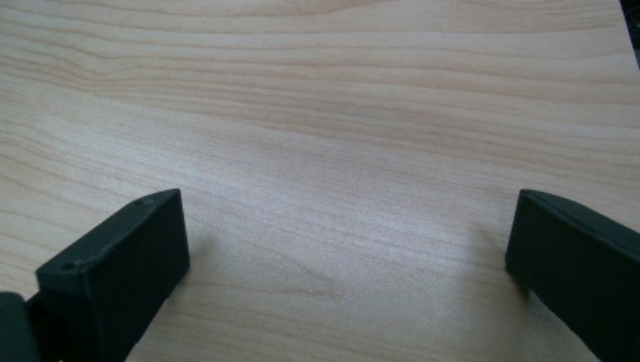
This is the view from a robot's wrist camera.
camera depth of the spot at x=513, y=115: 5 inches
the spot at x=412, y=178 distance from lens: 4 inches
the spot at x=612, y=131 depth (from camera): 5 inches
